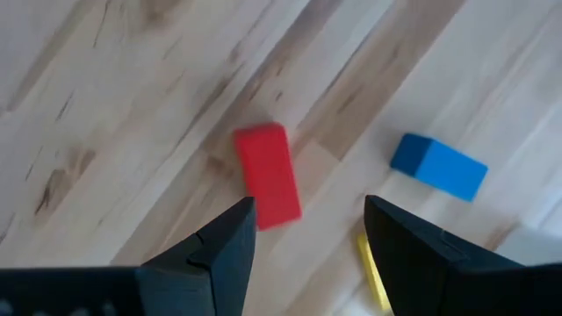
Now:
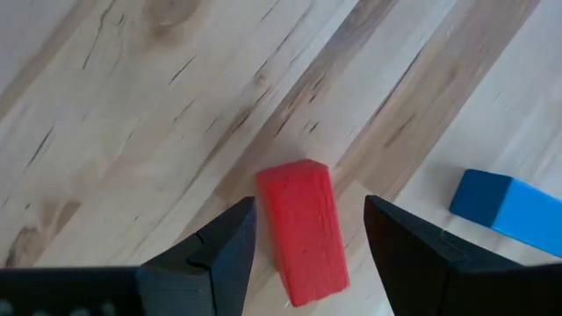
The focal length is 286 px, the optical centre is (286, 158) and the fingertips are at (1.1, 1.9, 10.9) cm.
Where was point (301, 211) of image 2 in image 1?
[267, 163]
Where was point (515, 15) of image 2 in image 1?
[448, 7]
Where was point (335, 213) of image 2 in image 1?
[291, 163]
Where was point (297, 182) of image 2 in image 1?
[265, 141]
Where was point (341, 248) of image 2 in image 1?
[295, 190]
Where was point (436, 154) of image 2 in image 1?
[380, 120]
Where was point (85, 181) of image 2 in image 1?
[100, 136]
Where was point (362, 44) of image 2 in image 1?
[320, 27]
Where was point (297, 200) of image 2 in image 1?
[264, 155]
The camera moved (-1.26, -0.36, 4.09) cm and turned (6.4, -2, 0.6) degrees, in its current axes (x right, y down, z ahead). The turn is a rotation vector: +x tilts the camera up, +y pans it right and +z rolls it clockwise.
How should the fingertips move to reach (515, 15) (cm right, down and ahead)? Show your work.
Same point in image 1: (448, 7)
Lens distortion: small
With the camera's turn undone = (448, 7) rotated by (-6.4, 2, -0.6) degrees = (451, 42)
Disparity in x = 451 - 515 = -64 px
Pixels from centre = 451 - 286 = 165 px
Depth = (focal length * move right - pixels from centre * move ahead) / disparity = (286 * (-1.26) - 165 * 4.09) / (-64) = (-360.36 - 674.85) / (-64) = -1035.21 / (-64) = 16.2 cm
Right of the camera ≈ 13.1 cm
Down from the camera ≈ -8.3 cm
Offset = (right, down, depth) - fingertips = (13.1, -8.3, 16.2) - (1.1, 1.9, 10.9) = (12.0, -10.2, 5.3) cm
If I closed now, would that point be between the fingertips? no
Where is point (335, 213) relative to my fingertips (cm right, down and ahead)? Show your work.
Same point in image 1: (291, 163)
Lens distortion: small
With the camera's turn undone = (291, 163) rotated by (-6.4, 2, -0.6) degrees = (301, 195)
Disparity in x = 301 - 335 = -34 px
Pixels from centre = 301 - 286 = 15 px
Depth = (focal length * move right - pixels from centre * move ahead) / disparity = (286 * (-1.26) - 15 * 4.09) / (-34) = (-360.36 - 61.35) / (-34) = -421.71 / (-34) = 12.4 cm
Right of the camera = (x - centre x) * depth / focal length = (335 - 286) * 12.4 / 286 = 2.1 cm
Down from the camera = (y - centre y) * depth / focal length = (213 - 158) * 12.4 / 286 = 2.4 cm
Offset = (right, down, depth) - fingertips = (2.1, 2.4, 12.4) - (1.1, 1.9, 10.9) = (1.0, 0.5, 1.5) cm
If I closed now, would that point be between the fingertips? maybe
